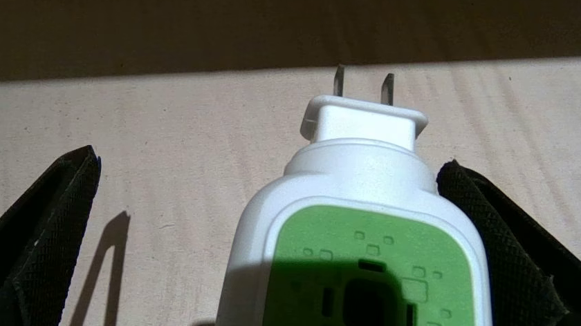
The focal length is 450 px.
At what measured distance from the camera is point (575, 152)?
20.2 cm

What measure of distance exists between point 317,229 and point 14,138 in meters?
0.154

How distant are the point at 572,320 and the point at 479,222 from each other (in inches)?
1.13

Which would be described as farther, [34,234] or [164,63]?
[164,63]

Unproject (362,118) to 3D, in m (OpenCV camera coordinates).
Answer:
(0.016, -0.010, 0.107)

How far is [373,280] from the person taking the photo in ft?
0.248

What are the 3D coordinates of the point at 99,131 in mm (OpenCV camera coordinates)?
(-80, -13, 180)

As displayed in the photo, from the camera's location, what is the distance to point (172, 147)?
0.181 m

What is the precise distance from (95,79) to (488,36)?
0.185 metres

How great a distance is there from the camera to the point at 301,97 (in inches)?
7.85

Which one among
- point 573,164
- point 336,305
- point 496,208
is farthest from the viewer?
point 573,164

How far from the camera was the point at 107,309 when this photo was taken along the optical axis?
14.9cm

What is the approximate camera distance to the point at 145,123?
184mm

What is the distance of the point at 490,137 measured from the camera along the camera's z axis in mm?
201

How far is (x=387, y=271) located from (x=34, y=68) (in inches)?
7.27

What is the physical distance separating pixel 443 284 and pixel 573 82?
0.183m

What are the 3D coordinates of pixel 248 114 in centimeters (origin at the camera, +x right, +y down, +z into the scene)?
(-1.8, -2.0, 19.2)

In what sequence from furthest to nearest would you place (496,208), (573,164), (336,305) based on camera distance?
1. (573,164)
2. (496,208)
3. (336,305)

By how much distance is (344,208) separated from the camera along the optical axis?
3.31 inches

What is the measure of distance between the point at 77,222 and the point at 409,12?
0.193 meters

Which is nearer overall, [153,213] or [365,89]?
[153,213]

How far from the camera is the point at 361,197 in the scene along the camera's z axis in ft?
0.284

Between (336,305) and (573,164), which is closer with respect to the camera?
(336,305)
